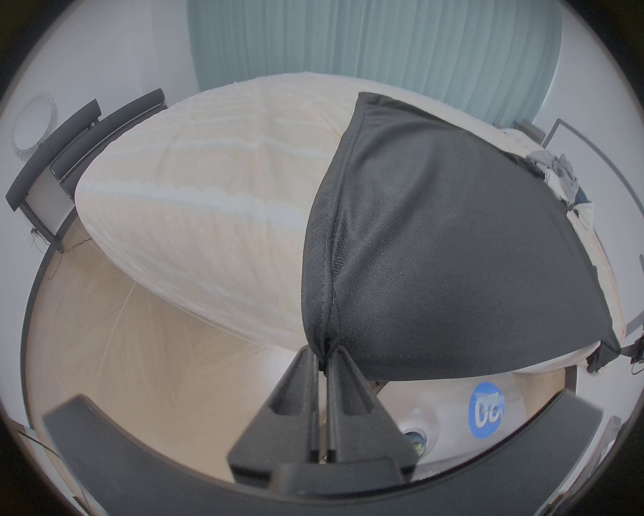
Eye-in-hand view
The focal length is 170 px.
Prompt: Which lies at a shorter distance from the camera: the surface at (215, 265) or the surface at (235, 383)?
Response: the surface at (215, 265)

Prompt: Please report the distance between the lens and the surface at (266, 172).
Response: 118 mm

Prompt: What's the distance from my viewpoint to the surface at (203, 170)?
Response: 120 mm

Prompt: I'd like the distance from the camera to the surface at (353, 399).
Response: 53 mm

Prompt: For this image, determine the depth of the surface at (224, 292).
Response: 127 mm

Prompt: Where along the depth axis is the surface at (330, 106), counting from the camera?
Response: 225 mm

